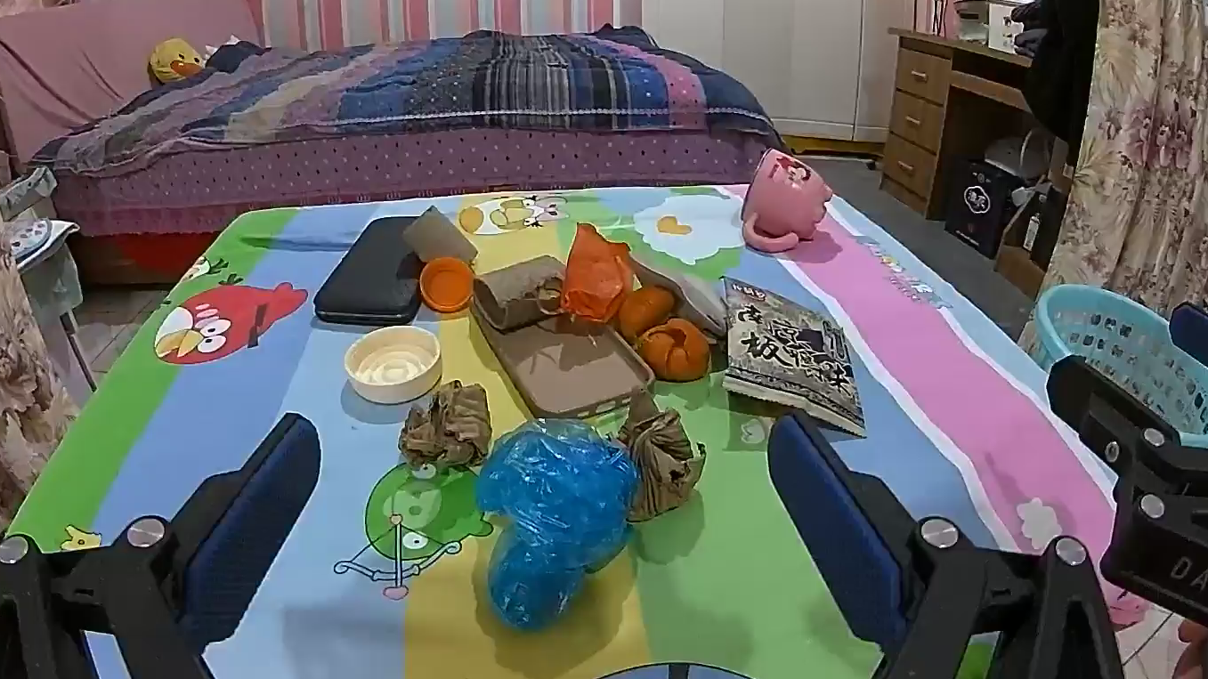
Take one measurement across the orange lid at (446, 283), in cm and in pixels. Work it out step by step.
True size ~ 4.4 cm
Endpoints: (445, 315), (447, 257)
Size in pixels = sqrt((447 - 445)**2 + (315 - 257)**2) = 58 px
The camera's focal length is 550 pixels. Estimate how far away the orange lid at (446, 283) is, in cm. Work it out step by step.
Depth = focal length * true size / size in pixels = 550 * 4.4 / 58 = 41.7 cm
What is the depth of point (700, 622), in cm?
18.2
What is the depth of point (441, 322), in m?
0.386
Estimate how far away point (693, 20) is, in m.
2.348
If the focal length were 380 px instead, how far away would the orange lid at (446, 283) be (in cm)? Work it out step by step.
Depth = focal length * true size / size in pixels = 380 * 4.4 / 58 = 28.8 cm
